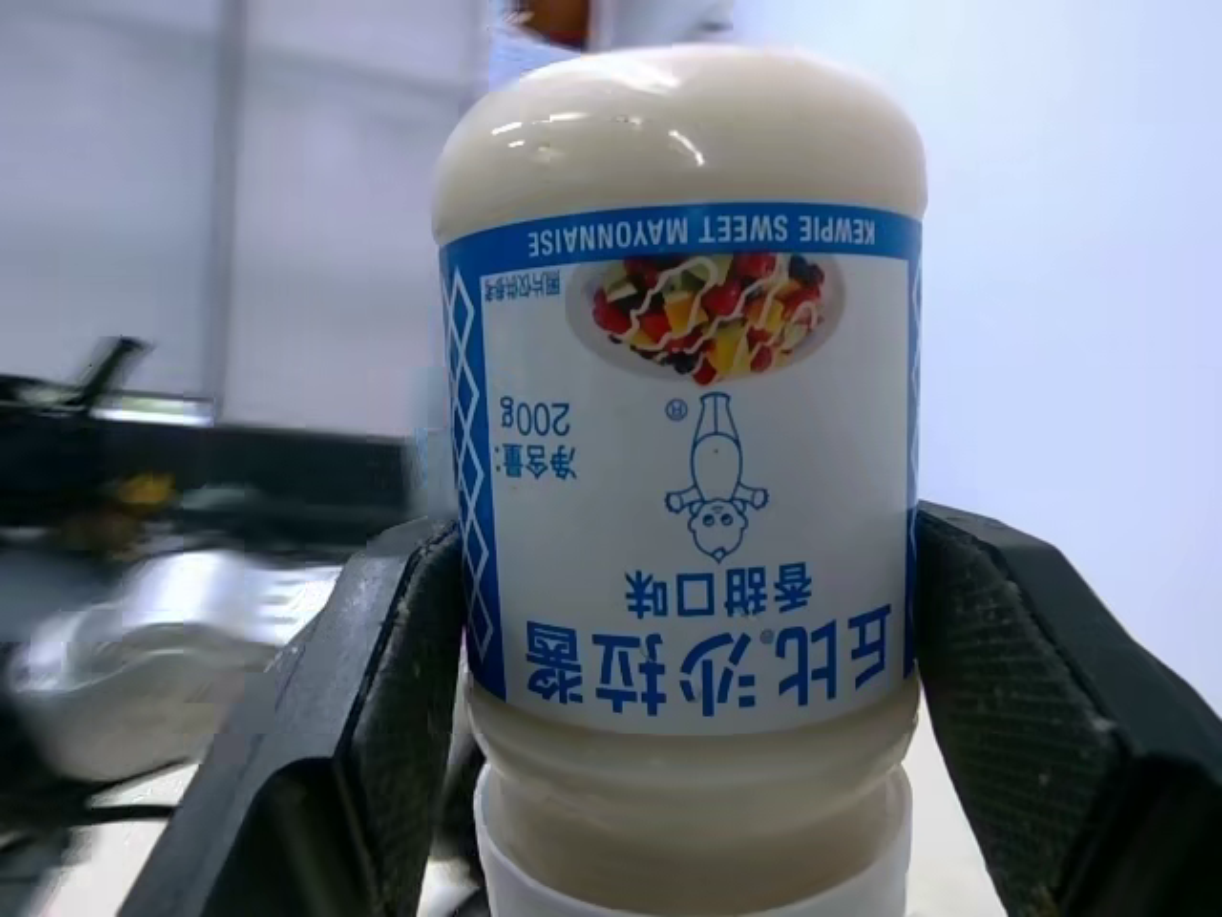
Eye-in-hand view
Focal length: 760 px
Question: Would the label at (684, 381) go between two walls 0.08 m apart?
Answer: Yes

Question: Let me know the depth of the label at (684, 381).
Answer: Around 0.073 m

